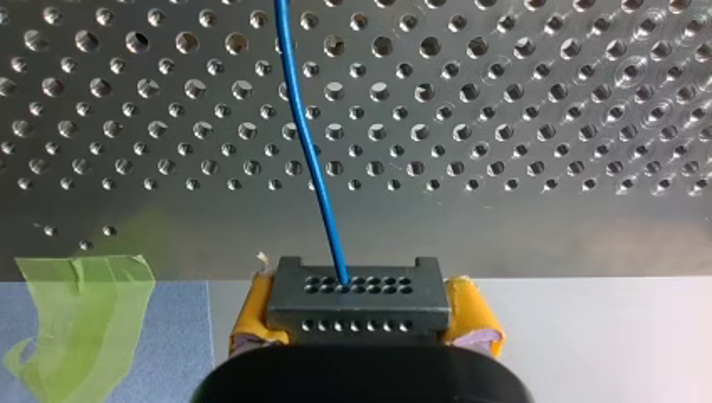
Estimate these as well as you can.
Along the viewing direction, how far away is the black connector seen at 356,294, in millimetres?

About 119 mm

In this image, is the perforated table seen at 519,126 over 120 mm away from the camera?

Yep

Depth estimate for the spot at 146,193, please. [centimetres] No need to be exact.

About 25 cm

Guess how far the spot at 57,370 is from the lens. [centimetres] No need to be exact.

About 27 cm

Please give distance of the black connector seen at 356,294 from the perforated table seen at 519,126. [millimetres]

About 155 mm

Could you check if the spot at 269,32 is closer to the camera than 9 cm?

Nope

